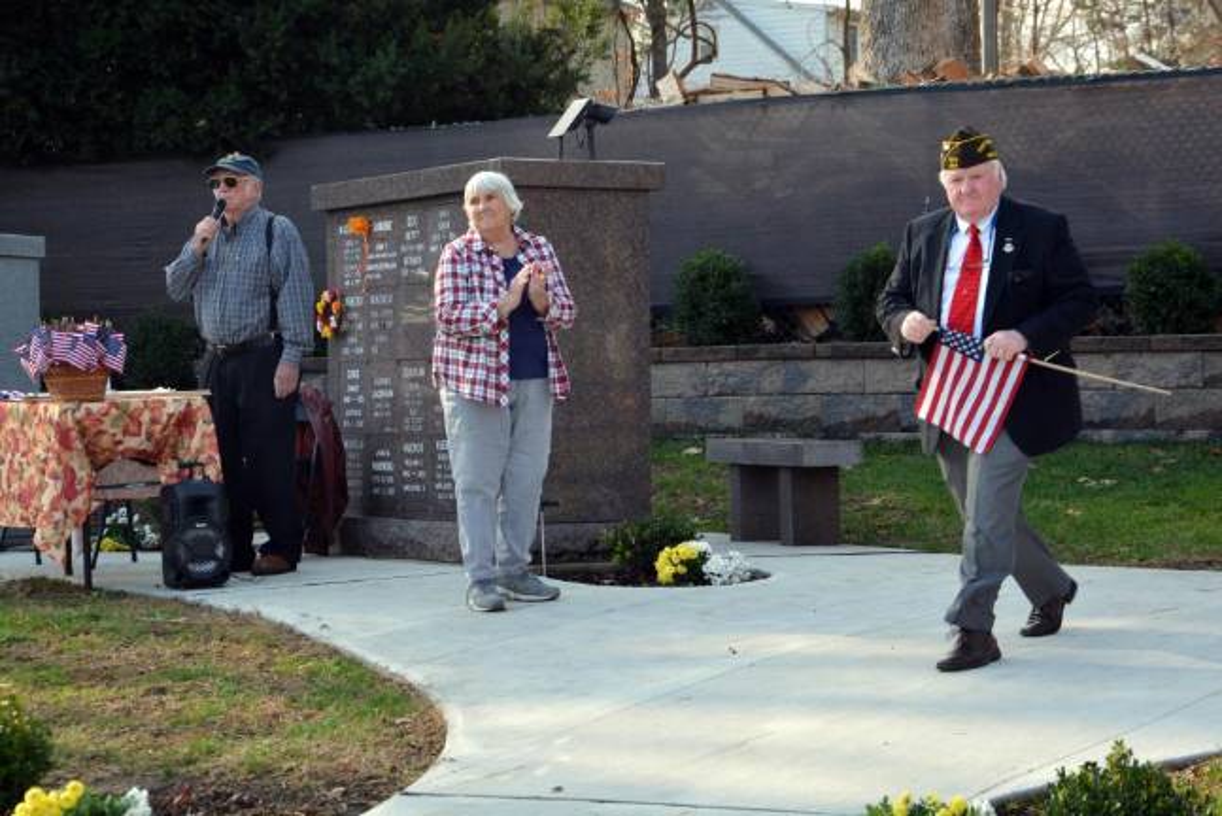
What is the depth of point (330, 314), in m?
11.258
